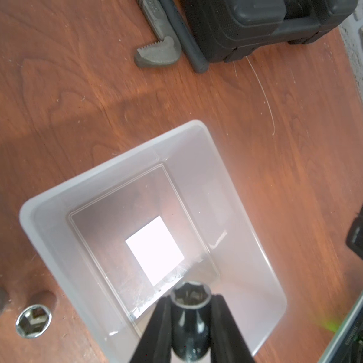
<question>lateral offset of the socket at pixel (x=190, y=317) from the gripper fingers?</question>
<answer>left by 0.1 centimetres</answer>
